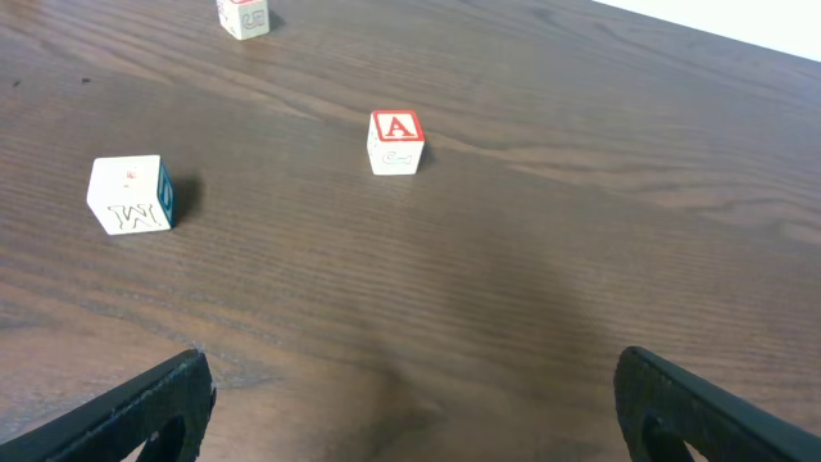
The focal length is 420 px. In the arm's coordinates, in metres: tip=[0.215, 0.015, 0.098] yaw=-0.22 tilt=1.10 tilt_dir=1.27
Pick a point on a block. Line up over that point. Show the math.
Block: at (395, 139)
Where the gripper would land: below the picture
Offset right in the picture ≈ 0.004 m
Offset up in the picture ≈ 0.170 m
Picture right, in the arm's axes = (cos(yaw), sin(yaw)) = (cos(-0.22), sin(-0.22)) = (0.976, -0.218)
Picture up, in the arm's axes = (-sin(yaw), cos(yaw)) = (0.218, 0.976)
Move = offset right × picture right + offset up × picture up = 0.004 × (0.976, -0.218) + 0.170 × (0.218, 0.976) = (0.041, 0.165) m
New position = tip + move = (0.215, 0.015) + (0.041, 0.165) = (0.256, 0.180) m
Distance to move = √(0.041² + 0.165²) = 0.170 m
Lined up to begin with (within 0.02 m)? 0.170 ≥ 0.02, so no
